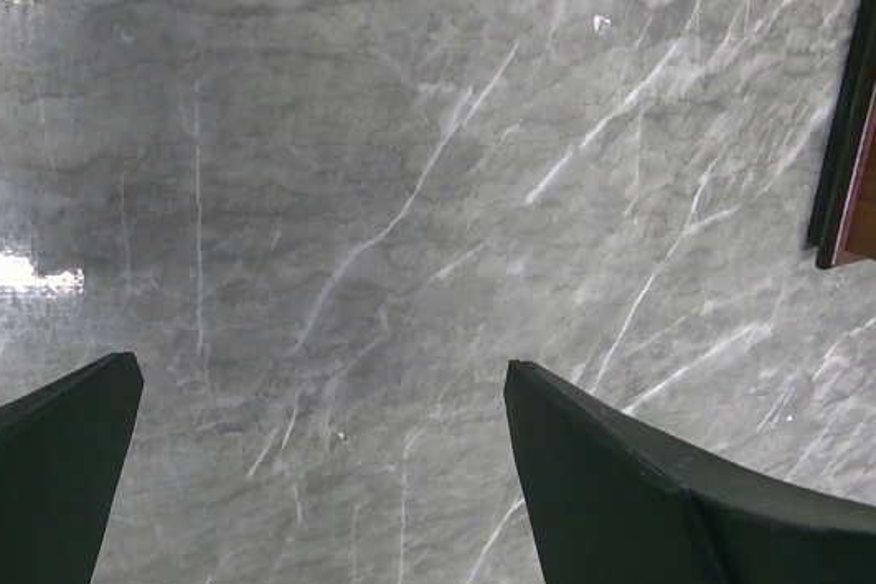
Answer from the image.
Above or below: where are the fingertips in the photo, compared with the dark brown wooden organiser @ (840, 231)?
The fingertips appear below the dark brown wooden organiser @ (840, 231) in the photo.

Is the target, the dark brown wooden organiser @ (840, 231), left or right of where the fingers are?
To line up with the dark brown wooden organiser @ (840, 231), the gripper must shift right.

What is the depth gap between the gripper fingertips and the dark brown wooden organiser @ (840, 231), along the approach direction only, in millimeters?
The approach depth from the fingertips to the dark brown wooden organiser @ (840, 231) is about 123 millimeters.

